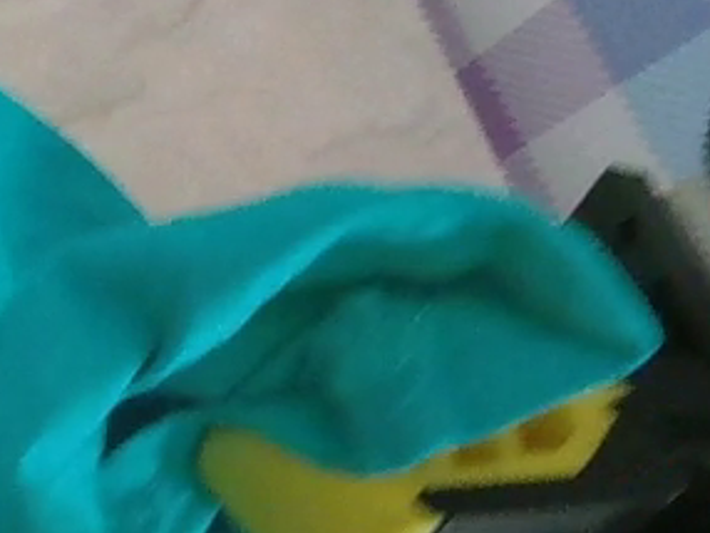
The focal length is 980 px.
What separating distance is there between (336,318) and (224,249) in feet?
0.09

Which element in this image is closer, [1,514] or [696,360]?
[1,514]

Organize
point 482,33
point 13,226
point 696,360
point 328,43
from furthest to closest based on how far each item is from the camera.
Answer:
point 482,33 → point 328,43 → point 13,226 → point 696,360

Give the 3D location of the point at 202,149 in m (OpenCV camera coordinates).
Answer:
(-0.088, -0.067, 0.557)

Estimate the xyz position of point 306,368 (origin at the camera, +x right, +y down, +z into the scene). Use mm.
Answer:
(-7, 15, 145)

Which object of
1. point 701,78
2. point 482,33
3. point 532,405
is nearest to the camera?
point 532,405

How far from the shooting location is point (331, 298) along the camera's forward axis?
0.462 feet

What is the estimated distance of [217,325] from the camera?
0.12 metres

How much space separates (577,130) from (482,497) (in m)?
0.70

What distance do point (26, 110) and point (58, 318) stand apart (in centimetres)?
35.5

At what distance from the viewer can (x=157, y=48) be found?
0.57 meters

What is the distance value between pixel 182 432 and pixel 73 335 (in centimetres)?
3.5

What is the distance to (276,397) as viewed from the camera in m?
0.15

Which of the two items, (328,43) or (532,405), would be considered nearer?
(532,405)

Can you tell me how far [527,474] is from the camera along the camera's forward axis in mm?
148

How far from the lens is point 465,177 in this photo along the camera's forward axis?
737 mm

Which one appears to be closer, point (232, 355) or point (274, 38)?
point (232, 355)

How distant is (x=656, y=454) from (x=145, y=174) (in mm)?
407

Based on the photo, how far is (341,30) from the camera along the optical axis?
0.71 metres

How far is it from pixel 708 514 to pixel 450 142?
59.7cm

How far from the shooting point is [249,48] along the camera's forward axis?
63.0 cm

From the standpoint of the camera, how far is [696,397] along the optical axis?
0.16m

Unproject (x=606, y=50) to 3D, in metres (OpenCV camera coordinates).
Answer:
(0.190, -0.166, 0.793)
